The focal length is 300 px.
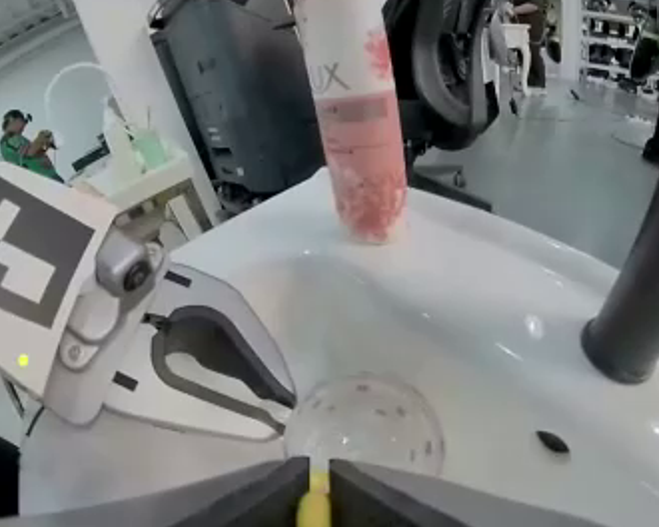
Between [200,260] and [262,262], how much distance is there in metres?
0.075

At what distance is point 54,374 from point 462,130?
94.6 cm

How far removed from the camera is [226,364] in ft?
0.609

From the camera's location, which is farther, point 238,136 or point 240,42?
point 238,136

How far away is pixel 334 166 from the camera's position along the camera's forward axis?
0.735 ft

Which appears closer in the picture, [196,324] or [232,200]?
[196,324]

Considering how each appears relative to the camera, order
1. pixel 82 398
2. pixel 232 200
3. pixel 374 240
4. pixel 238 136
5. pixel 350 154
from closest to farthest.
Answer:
pixel 82 398
pixel 350 154
pixel 374 240
pixel 238 136
pixel 232 200

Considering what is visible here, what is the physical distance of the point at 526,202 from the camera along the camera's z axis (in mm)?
1171

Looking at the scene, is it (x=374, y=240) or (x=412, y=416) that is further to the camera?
(x=374, y=240)

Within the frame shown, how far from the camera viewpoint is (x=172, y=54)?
1.142 m

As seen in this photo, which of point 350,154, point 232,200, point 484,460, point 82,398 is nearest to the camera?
point 82,398

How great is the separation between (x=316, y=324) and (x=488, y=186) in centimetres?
137.7

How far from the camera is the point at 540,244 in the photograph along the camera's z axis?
19.6 centimetres

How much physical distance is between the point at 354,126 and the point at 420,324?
0.136m

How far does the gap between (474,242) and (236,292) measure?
0.581 ft

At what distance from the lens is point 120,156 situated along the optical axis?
90.8 cm

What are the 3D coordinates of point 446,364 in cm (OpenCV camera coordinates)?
(7.3, 6.1, 17.2)

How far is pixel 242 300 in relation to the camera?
7.08 inches

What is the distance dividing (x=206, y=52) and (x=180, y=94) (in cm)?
35.9

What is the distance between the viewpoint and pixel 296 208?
0.329 meters

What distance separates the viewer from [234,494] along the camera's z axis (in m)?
0.068

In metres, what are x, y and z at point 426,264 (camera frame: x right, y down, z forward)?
(0.071, 0.000, 0.215)

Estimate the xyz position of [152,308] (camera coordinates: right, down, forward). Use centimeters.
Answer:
(-9.6, 2.2, 14.6)
